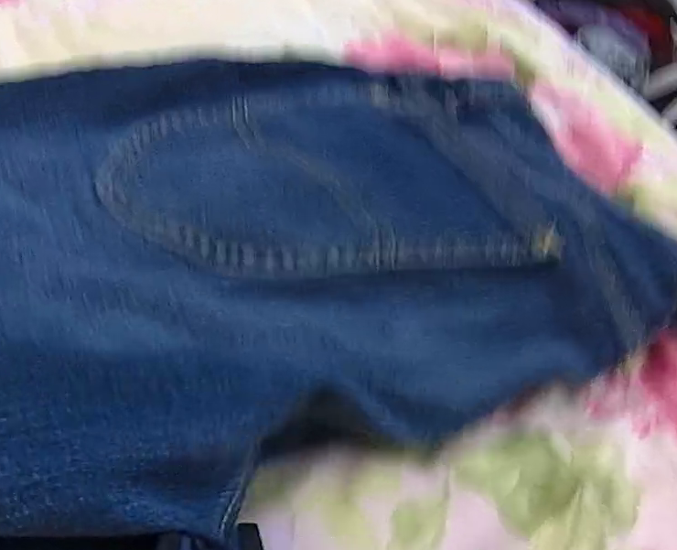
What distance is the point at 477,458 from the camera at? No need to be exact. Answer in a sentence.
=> The camera is separated from the point at 477,458 by 9 inches.
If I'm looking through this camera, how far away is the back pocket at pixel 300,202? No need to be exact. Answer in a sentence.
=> The camera is separated from the back pocket at pixel 300,202 by 12 inches.
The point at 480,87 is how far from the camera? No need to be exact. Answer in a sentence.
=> Along the camera's viewing axis, the point at 480,87 is 16 inches out.
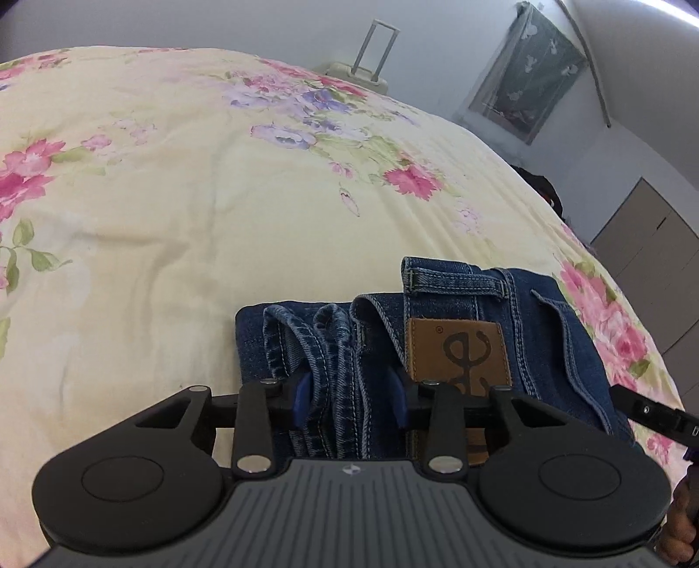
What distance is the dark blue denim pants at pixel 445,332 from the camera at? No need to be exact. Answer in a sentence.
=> The camera is separated from the dark blue denim pants at pixel 445,332 by 6 inches.
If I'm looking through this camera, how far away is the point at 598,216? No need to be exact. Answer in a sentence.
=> The camera is separated from the point at 598,216 by 97 inches.
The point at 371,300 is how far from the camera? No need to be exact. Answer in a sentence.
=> Along the camera's viewing axis, the point at 371,300 is 6 inches out.
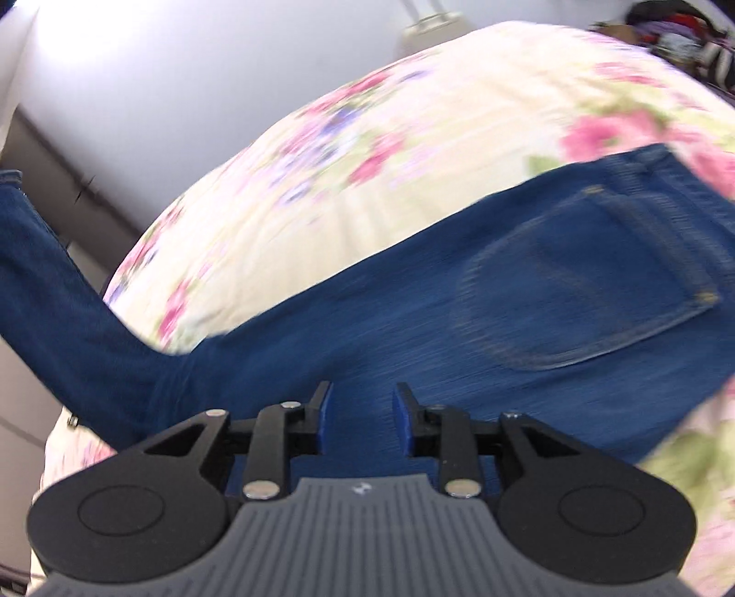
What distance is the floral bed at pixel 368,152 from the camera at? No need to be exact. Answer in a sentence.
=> The camera is separated from the floral bed at pixel 368,152 by 20 inches.
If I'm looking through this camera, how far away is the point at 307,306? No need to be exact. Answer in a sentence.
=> The camera is separated from the point at 307,306 by 15 inches.
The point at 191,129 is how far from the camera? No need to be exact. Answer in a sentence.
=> Along the camera's viewing axis, the point at 191,129 is 72 inches out.
